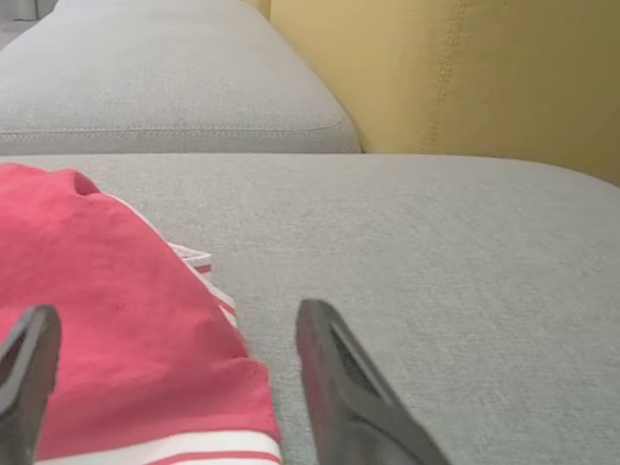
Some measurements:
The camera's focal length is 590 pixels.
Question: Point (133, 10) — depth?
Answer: 1.291 meters

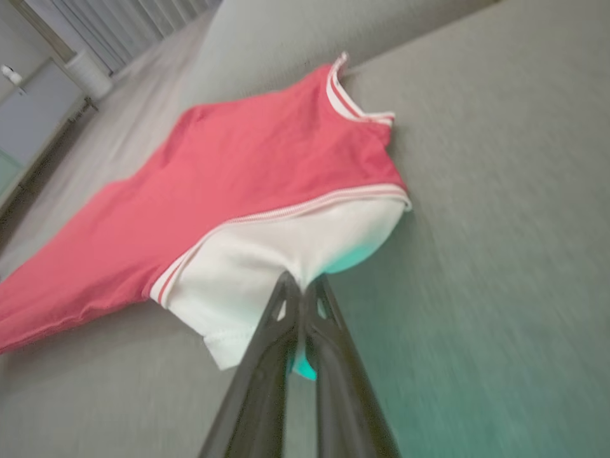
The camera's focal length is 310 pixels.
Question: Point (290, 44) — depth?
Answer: 0.516 meters

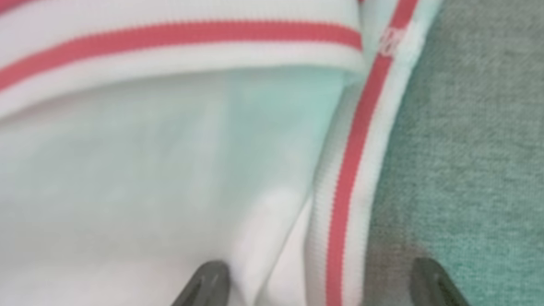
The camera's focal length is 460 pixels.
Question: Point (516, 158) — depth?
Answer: 0.094 meters

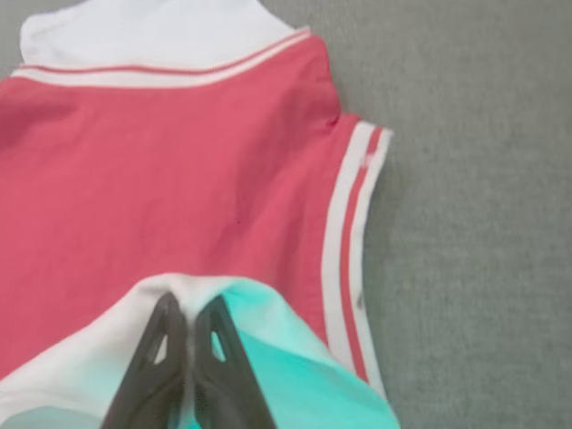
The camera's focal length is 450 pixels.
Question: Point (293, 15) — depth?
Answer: 0.252 meters

